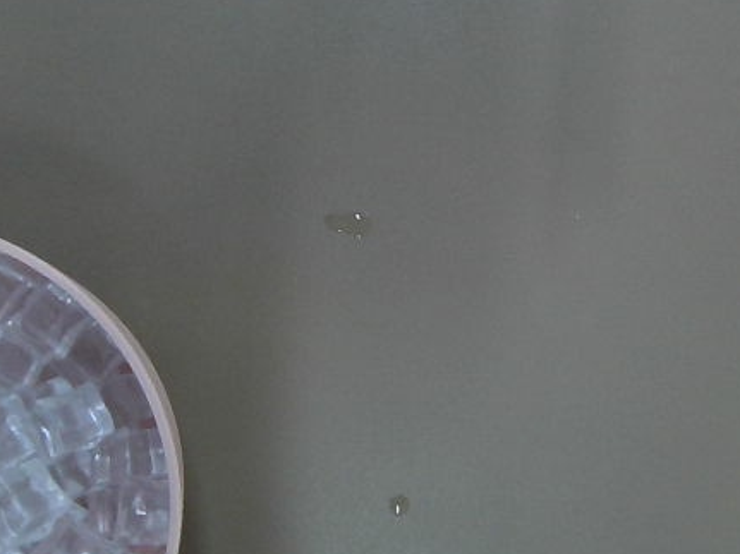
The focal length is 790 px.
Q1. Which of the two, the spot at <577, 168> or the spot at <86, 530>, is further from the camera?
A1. the spot at <577, 168>

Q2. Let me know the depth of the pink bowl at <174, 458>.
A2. about 28.0 cm

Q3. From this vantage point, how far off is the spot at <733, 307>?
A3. about 37.1 cm

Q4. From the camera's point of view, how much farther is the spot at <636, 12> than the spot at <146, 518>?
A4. about 5.4 cm

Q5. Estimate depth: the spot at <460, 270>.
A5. about 37.2 cm

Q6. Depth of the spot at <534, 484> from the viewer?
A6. about 37.2 cm

